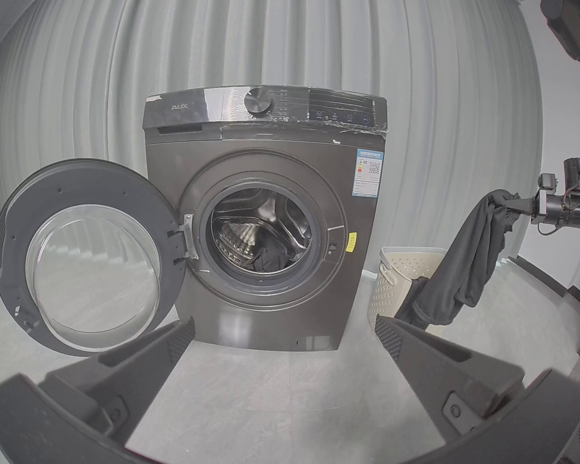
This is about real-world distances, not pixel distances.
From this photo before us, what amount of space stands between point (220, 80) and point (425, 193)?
129.2cm

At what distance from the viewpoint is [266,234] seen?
797 mm

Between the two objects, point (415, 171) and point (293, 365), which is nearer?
point (293, 365)

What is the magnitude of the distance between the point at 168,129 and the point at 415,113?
114.8 cm

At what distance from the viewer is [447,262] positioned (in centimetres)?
40.0

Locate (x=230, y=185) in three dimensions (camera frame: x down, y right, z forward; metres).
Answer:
(-0.110, -0.141, 0.434)

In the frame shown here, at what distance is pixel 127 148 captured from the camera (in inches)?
31.97

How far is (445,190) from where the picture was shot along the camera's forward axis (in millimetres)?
981

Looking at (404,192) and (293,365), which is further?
(404,192)

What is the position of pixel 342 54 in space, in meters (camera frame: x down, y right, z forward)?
(-0.905, 0.283, 0.744)

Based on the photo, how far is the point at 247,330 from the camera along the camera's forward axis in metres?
0.612

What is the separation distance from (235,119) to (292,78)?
62.5cm

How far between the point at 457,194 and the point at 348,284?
1.120m

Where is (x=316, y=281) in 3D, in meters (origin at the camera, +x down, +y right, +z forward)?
(0.142, 0.076, 0.542)

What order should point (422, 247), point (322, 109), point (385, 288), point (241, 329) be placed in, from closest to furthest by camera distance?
point (322, 109), point (241, 329), point (385, 288), point (422, 247)

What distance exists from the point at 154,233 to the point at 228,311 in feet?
1.113

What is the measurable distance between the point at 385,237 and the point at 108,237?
4.013 ft

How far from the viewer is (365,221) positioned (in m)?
0.470

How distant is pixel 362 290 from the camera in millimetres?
1047

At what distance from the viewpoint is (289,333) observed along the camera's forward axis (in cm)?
61.8

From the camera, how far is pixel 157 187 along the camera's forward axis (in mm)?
426

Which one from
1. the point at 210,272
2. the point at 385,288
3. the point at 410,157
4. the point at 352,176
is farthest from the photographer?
the point at 410,157

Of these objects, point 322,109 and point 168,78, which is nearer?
point 322,109
